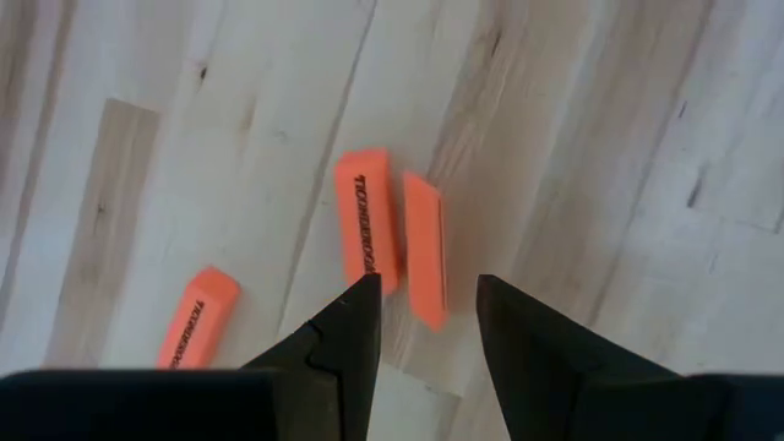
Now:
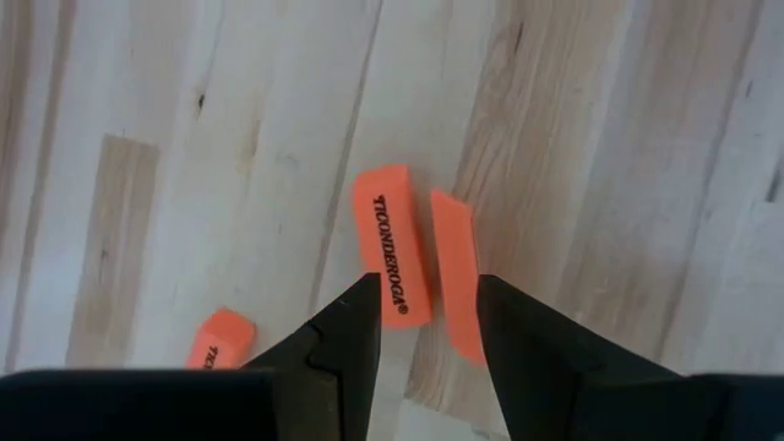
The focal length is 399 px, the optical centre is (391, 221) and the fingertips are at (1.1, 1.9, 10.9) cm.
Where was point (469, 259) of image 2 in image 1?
[435, 238]
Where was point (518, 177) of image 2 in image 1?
[483, 168]
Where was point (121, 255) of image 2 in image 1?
[117, 212]
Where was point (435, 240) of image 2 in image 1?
[406, 219]
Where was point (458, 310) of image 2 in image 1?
[421, 282]
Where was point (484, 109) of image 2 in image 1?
[459, 105]
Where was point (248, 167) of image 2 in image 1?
[242, 139]
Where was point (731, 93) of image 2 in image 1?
[668, 114]
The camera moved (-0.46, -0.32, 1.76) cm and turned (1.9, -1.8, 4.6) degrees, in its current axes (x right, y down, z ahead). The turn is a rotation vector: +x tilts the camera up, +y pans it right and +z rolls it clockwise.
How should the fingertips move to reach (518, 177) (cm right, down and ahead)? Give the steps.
Match in image 1: (483, 168)
Lens distortion: small
Without the rotation = (483, 168) rotated by (-1.9, 1.8, -4.6) degrees = (492, 173)
Disparity in x = 492 - 518 = -26 px
Pixels from centre = 492 - 391 = 101 px
Depth = (focal length · move right - pixels from centre · move ahead) / disparity = (399 · (-0.46) - 101 · 1.76) / (-26) = (-183.54 - 177.76) / (-26) = -361.3 / (-26) = 13.9 cm
Right of the camera = (x - centre x) · depth / focal length = (518 - 391) · 13.9 / 399 = 4.4 cm
Down from the camera = (y - centre y) · depth / focal length = (177 - 221) · 13.9 / 399 = -1.5 cm
Offset = (right, down, depth) - fingertips = (4.4, -1.5, 13.9) - (1.1, 1.9, 10.9) = (3.3, -3.4, 3.0) cm
Would closing now pinch that exact spot? no
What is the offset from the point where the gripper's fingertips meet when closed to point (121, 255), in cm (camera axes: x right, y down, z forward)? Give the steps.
Match in image 1: (117, 212)
Lens distortion: small, but the parallax is too slight for a reliable depth
Depth ≈ 19.4 cm
Right of the camera ≈ -13.3 cm
Down from the camera ≈ 1.7 cm
Offset = (right, down, depth) - fingertips = (-13.3, 1.7, 19.4) - (1.1, 1.9, 10.9) = (-14.4, -0.2, 8.5) cm
Would closing now pinch that exact spot? no
